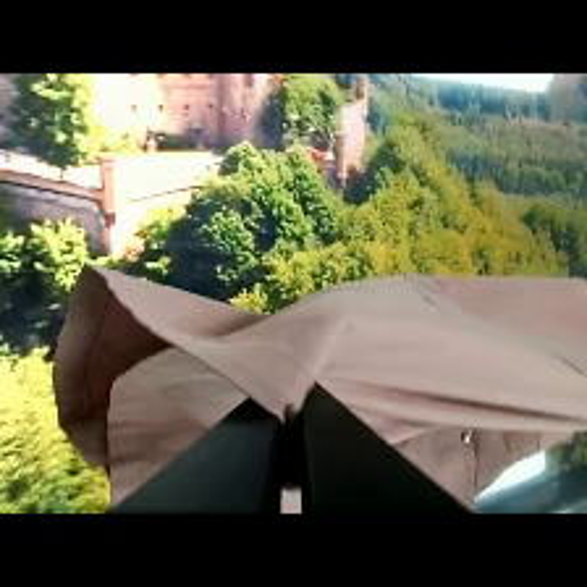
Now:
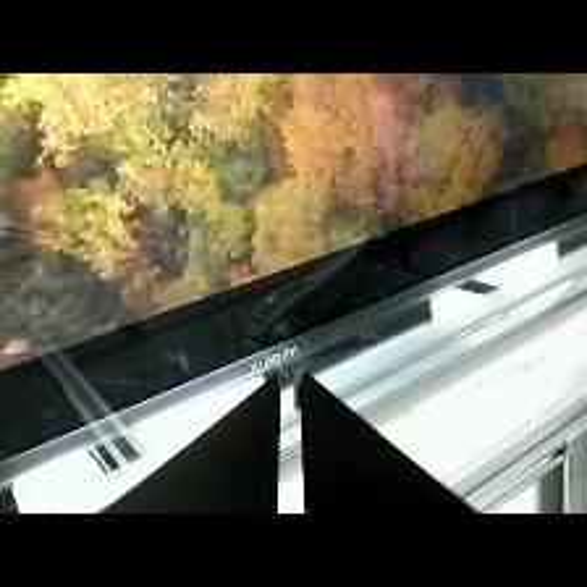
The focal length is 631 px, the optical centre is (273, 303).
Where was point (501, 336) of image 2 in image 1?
out of view
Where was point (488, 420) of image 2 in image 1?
out of view
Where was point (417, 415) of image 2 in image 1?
out of view
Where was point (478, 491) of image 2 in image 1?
out of view
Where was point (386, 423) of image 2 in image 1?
out of view
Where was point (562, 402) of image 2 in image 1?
out of view
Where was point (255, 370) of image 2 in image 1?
out of view
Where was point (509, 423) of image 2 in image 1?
out of view
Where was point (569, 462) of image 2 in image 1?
out of view
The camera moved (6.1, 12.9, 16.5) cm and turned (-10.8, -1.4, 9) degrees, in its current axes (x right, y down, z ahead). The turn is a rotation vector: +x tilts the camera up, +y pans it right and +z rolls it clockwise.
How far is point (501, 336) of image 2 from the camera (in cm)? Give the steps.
Same point in image 1: out of view, so can't triangulate
Depth by eye ≈ 40.7 cm
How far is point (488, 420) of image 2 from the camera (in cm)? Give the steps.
Same point in image 1: out of view, so can't triangulate
Depth by eye ≈ 41.5 cm
